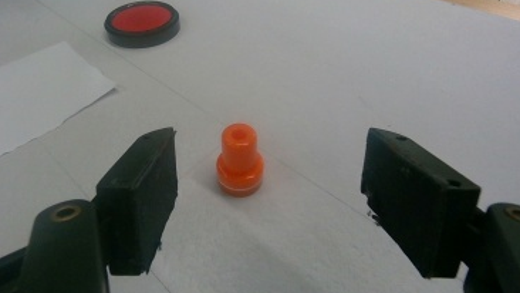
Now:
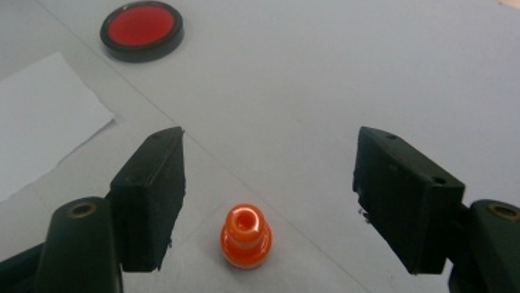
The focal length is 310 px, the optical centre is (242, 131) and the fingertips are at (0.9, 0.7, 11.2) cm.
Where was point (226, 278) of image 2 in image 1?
[222, 204]
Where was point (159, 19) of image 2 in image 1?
[158, 13]
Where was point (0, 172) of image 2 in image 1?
[7, 130]
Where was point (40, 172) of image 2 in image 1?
[46, 130]
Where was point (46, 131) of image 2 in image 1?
[51, 98]
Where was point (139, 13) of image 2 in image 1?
[141, 9]
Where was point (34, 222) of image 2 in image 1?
[39, 171]
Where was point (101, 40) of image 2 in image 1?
[105, 29]
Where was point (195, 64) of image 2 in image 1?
[191, 49]
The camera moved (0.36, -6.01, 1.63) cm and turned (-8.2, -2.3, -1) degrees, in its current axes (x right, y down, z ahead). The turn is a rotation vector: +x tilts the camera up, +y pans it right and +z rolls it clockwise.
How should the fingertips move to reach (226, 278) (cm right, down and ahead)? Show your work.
In image 1: (222, 204)
Lens distortion: small
Without the rotation = (222, 204) rotated by (8.2, 2.3, 1) degrees = (234, 158)
Shift in y = 158 - 278 = -120 px
Pixels from centre = 158 - 131 = 27 px
Depth = (focal length * move down - pixels from centre * move ahead) / shift = (310 * (-6.01) - 27 * 1.63) / (-120) = (-1863.1 - 44.01) / (-120) = -1907.11 / (-120) = 15.9 cm
Right of the camera = (x - centre x) * depth / focal length = (226 - 242) * 15.9 / 310 = -0.8 cm
Down from the camera = (y - centre y) * depth / focal length = (278 - 131) * 15.9 / 310 = 7.5 cm
Offset = (right, down, depth) - fingertips = (-0.8, 7.5, 15.9) - (0.9, 0.7, 11.2) = (-1.7, 6.8, 4.7) cm
Would the fingertips close on that exact spot? no
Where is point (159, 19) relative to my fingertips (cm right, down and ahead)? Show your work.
In image 1: (158, 13)
Lens distortion: small
Without the rotation = (158, 13) rotated by (8.2, 2.3, 1) degrees = (169, -41)
Shift in y = -41 - 19 = -60 px
Pixels from centre = -41 - 131 = -172 px
Depth = (focal length * move down - pixels from centre * move ahead) / shift = (310 * (-6.01) - (-172) * 1.63) / (-60) = (-1863.1 - (-280.36)) / (-60) = -1582.74 / (-60) = 26.4 cm
Right of the camera = (x - centre x) * depth / focal length = (159 - 242) * 26.4 / 310 = -7.1 cm
Down from the camera = (y - centre y) * depth / focal length = (19 - 131) * 26.4 / 310 = -9.5 cm
Offset = (right, down, depth) - fingertips = (-7.1, -9.5, 26.4) - (0.9, 0.7, 11.2) = (-8.0, -10.2, 15.2) cm
Would the fingertips close on that exact spot? no
